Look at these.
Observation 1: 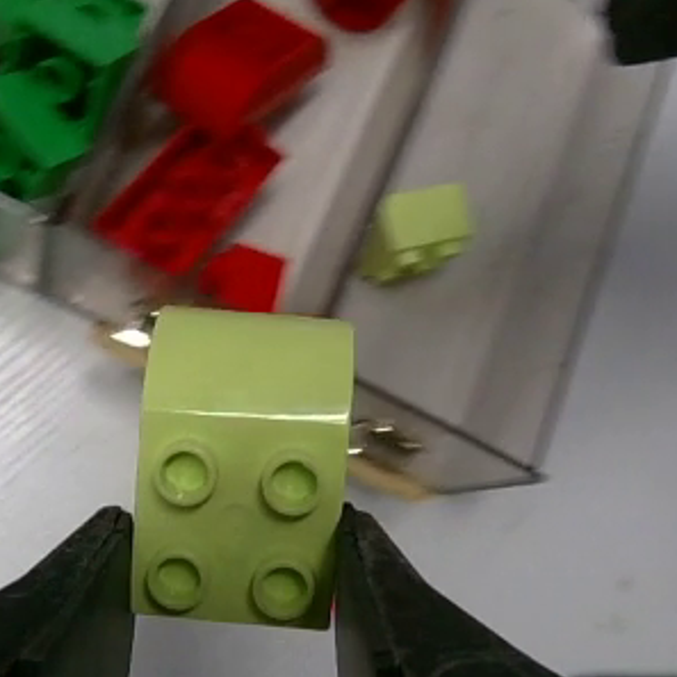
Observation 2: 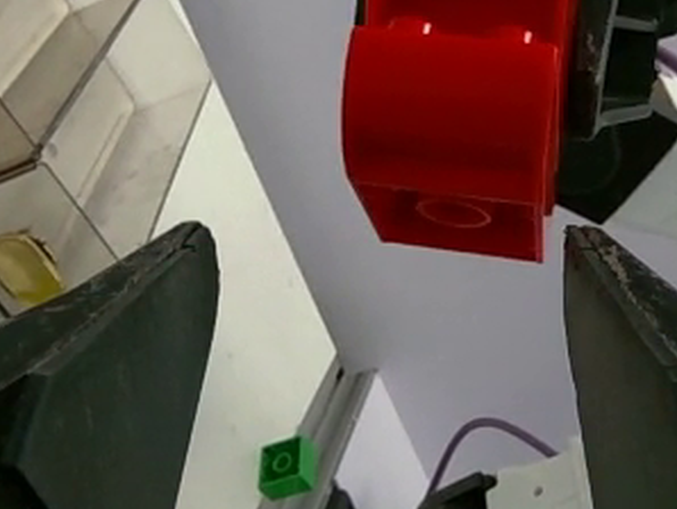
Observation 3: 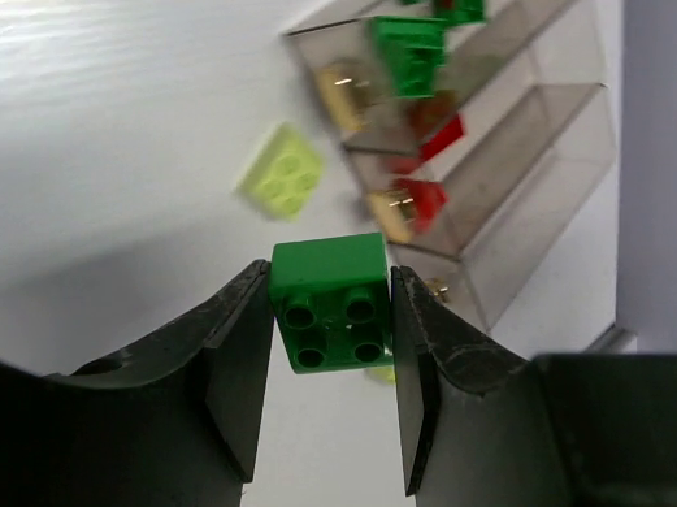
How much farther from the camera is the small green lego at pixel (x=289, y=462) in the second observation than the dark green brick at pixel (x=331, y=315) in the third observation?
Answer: 0.463 m.
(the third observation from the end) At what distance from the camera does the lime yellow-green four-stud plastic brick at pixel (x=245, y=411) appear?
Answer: 0.138 m.
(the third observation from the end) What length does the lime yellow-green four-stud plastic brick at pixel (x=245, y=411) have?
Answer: 0.050 m.
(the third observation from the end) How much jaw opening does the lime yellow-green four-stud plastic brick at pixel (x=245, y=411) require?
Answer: 0.033 m.
